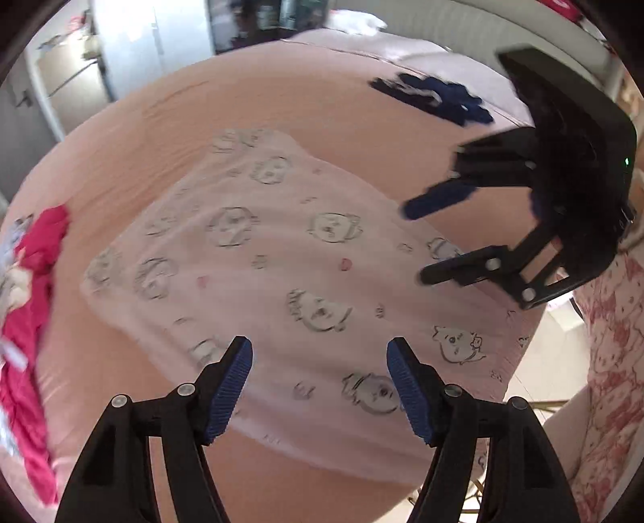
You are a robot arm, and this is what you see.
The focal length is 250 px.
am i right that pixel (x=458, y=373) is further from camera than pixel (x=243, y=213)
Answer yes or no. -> No
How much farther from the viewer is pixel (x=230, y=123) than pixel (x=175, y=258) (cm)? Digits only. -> 13.2
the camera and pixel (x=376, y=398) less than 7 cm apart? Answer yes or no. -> No
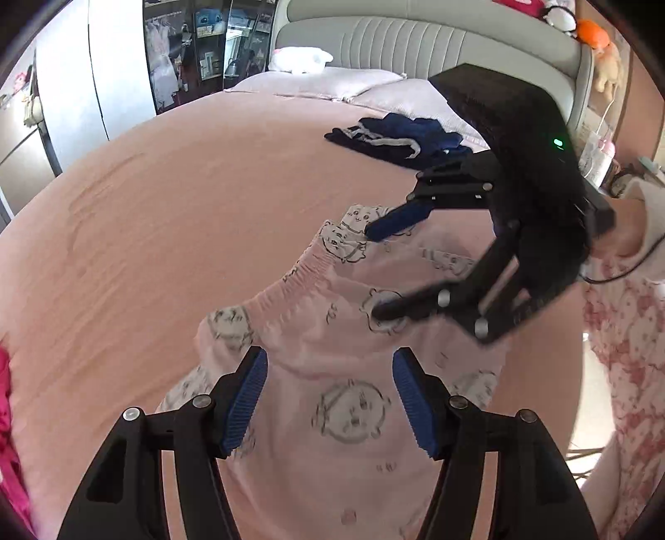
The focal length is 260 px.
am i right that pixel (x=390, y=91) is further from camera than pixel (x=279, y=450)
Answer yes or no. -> Yes
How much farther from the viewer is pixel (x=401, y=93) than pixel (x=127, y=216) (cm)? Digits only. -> 31.2
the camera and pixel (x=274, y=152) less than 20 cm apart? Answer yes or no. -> No
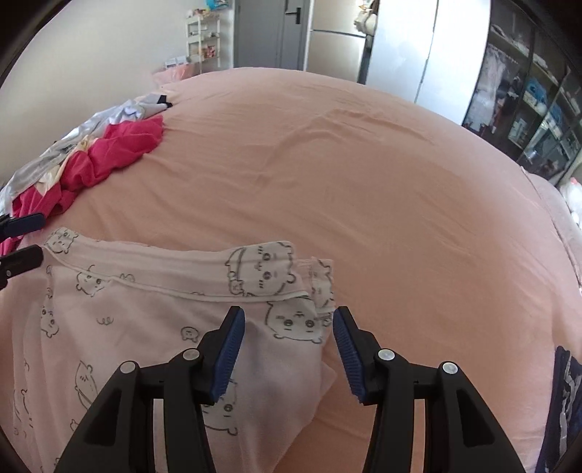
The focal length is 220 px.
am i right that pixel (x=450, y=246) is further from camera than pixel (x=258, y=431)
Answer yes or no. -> Yes
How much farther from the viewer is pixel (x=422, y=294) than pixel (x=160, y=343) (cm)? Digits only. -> 4.4
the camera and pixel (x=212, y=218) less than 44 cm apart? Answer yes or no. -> Yes
